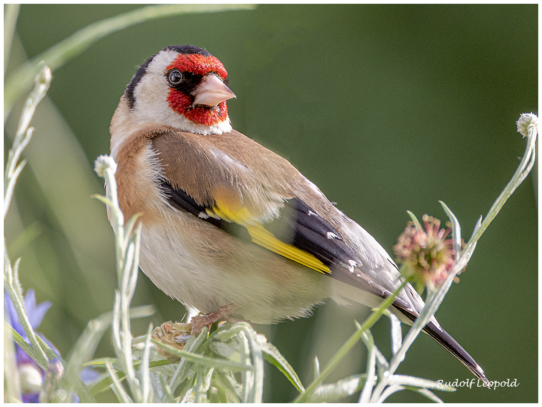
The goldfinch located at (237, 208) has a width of 4 cm.
